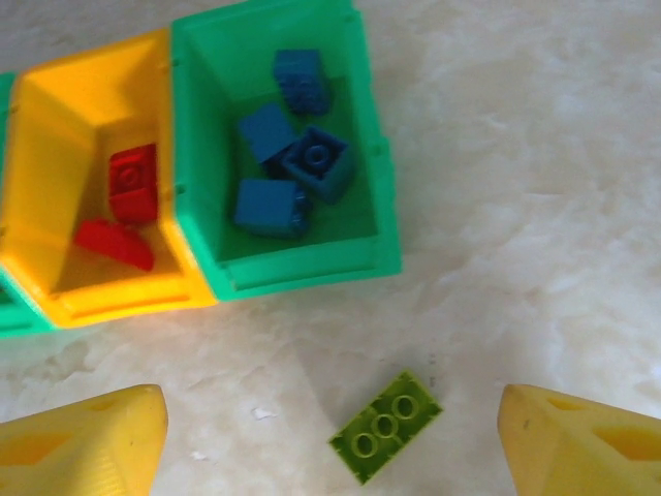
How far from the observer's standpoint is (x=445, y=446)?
24.4 centimetres

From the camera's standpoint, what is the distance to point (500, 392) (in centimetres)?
24.5

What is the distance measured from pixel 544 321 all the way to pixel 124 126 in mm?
354

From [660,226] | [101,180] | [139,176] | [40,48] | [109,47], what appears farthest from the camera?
[40,48]

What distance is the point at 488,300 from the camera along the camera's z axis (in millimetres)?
260

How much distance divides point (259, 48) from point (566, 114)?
219mm

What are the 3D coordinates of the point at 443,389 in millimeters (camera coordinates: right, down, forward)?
(70, 85, 252)

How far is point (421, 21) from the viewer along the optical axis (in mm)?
321

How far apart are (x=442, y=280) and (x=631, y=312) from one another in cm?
11.2

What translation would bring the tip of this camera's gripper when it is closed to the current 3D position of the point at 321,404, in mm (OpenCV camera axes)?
(-7, 64, 171)

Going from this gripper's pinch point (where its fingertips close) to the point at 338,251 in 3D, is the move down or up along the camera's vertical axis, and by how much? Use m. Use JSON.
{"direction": "up", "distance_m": 0.036}

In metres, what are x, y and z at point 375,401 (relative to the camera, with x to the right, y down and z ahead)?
(0.026, 0.088, 0.240)

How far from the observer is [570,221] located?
10.30 inches

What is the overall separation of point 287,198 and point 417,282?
102 mm

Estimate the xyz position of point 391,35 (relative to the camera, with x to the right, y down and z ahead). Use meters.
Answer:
(0.049, -0.174, 0.323)

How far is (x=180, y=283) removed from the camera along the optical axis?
25.8cm

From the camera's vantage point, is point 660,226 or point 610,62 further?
point 610,62

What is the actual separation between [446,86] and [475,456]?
25.4cm

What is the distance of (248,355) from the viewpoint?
0.28m

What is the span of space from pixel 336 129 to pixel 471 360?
0.621ft

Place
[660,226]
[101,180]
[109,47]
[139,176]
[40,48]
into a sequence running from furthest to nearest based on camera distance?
[40,48], [101,180], [139,176], [109,47], [660,226]

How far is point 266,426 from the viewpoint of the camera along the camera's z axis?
0.27m

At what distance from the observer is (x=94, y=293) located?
0.875ft

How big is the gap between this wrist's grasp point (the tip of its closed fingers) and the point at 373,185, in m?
0.14

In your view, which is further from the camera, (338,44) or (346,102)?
(346,102)

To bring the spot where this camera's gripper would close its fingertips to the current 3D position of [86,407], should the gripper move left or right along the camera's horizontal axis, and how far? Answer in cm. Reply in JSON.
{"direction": "left", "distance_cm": 4.8}

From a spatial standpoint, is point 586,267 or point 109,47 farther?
point 109,47
